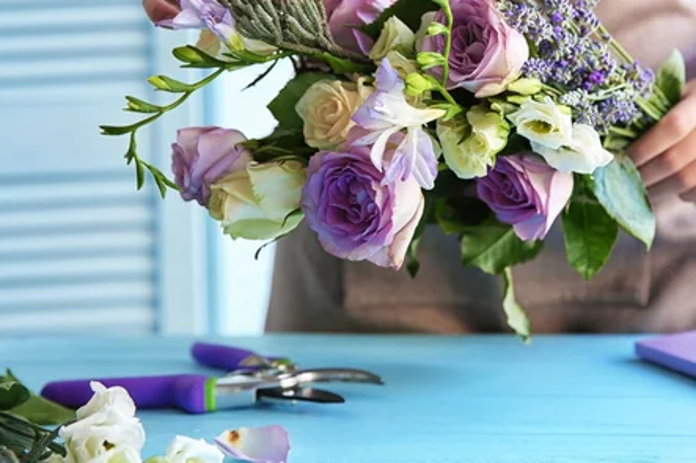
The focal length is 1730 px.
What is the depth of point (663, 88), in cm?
124.2
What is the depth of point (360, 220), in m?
1.026
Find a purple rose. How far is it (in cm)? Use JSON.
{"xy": [360, 207], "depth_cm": 102.7}
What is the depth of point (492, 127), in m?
1.040
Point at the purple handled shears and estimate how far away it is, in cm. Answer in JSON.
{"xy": [225, 388], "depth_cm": 110.7}
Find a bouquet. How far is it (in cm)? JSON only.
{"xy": [429, 105], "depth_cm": 102.9}
